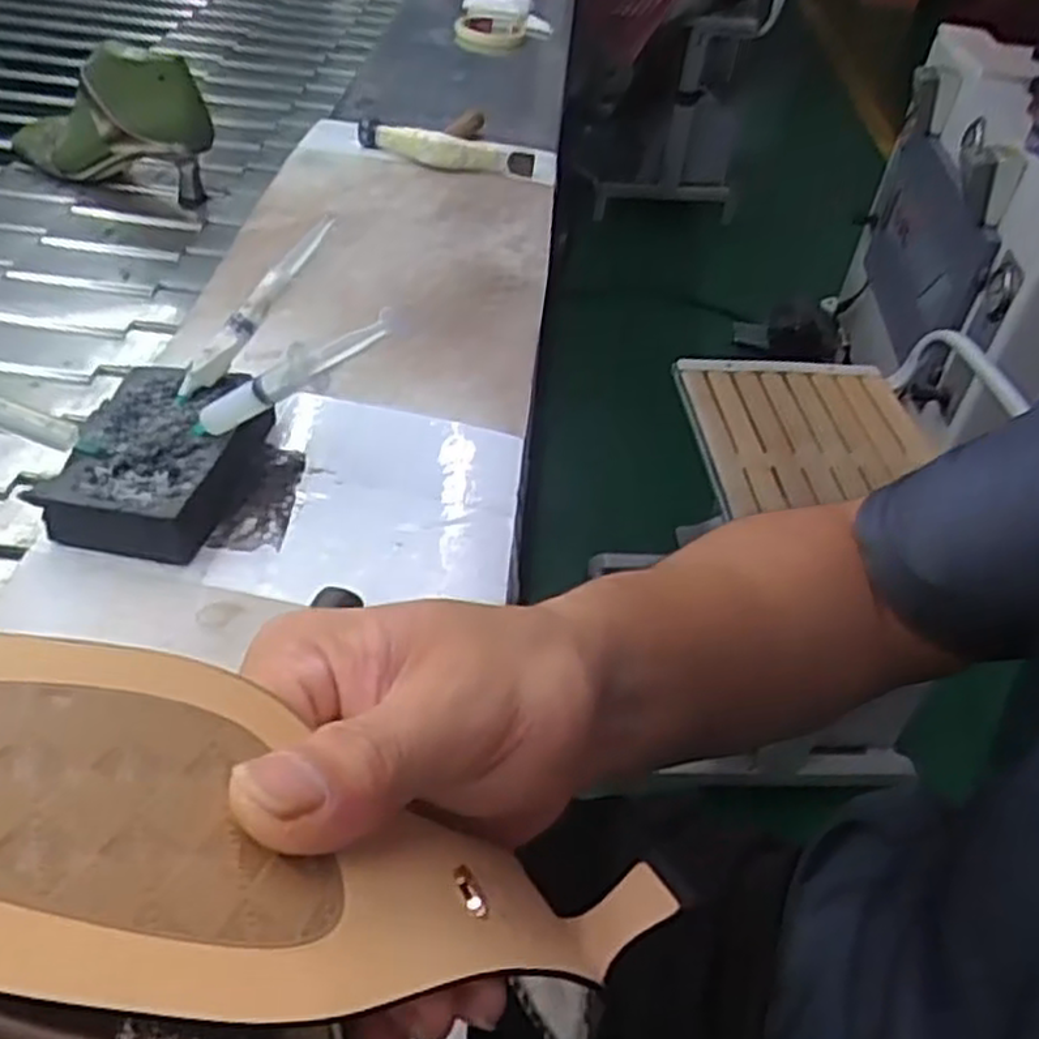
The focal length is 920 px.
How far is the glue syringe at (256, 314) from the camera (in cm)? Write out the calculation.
Endpoints: (330, 218), (182, 399)
True size ≈ 13.8 cm
Apparent size = √((330 − 182)² + (399 − 218)²) = 234 px
Depth = focal length × true size / apparent size = 920 × 13.8 / 234 = 54.3 cm
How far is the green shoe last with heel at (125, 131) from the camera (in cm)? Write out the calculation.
Endpoints: (11, 139), (202, 183)
True size ≈ 18.6 cm
Apparent size = √((202 − 11)² + (183 − 139)²) = 196 px
Depth = focal length × true size / apparent size = 920 × 18.6 / 196 = 87.3 cm
